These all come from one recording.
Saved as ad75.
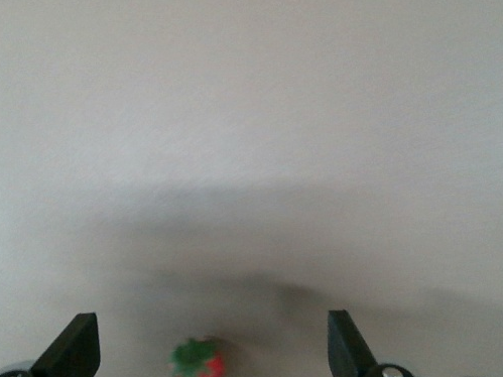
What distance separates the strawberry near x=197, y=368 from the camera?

Approx. 23.3 cm

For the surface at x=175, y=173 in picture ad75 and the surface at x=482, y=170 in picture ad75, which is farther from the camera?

The surface at x=175, y=173 in picture ad75

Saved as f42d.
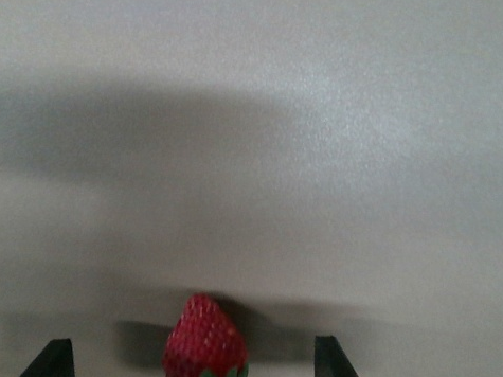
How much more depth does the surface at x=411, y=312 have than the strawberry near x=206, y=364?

Approx. 2.4 cm

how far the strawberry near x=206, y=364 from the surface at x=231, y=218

Approx. 5.3 cm

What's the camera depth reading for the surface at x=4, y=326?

Approx. 15.8 cm

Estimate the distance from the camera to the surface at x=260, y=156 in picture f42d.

Approx. 15.2 cm

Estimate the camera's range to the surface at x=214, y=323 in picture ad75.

Approx. 24.5 cm

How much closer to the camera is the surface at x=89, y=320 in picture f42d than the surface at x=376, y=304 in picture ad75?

5.2 cm

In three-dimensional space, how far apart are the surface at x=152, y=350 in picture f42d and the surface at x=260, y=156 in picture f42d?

Approx. 8.9 cm

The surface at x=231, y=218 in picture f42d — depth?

Approx. 15.5 cm

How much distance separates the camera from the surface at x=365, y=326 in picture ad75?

Approx. 21.3 cm

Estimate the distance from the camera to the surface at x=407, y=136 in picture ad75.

Approx. 20.2 cm

